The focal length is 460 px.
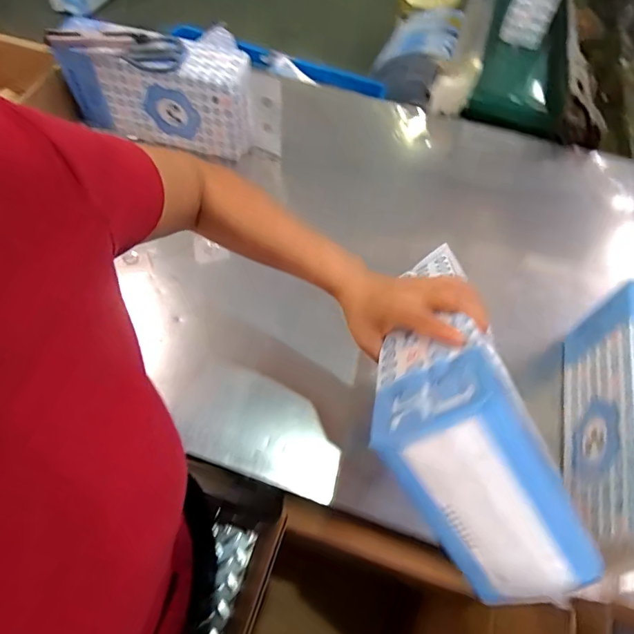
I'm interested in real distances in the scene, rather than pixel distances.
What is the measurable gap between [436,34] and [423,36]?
0.231 feet

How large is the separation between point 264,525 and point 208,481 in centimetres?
13.1

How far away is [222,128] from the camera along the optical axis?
0.82m

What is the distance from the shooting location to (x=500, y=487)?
0.28 m

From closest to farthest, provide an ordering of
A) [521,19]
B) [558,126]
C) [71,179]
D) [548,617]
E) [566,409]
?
[71,179]
[548,617]
[566,409]
[558,126]
[521,19]

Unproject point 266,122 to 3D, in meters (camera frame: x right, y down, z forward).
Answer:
(-0.091, -0.348, 0.832)

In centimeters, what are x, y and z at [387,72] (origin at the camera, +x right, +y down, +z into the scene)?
(27.1, -94.4, 179.6)

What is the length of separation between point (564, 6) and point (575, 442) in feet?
3.29

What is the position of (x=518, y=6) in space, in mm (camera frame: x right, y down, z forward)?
(469, -724, 1084)

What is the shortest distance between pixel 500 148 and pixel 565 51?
0.24 metres

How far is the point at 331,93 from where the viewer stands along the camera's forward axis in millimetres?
1069

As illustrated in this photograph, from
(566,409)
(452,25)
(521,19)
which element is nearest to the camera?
(566,409)

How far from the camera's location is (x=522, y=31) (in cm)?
112.3

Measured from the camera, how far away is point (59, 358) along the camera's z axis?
0.27 metres

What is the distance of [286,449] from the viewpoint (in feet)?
2.04

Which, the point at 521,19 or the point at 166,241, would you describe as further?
the point at 521,19

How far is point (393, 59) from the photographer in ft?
5.88

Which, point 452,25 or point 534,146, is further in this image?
point 452,25

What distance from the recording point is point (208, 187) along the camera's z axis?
1.487 feet

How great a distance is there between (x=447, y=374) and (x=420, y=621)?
442 mm

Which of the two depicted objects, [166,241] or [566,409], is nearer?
[566,409]

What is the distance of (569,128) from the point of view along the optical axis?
0.93 metres

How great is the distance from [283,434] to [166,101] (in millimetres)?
593
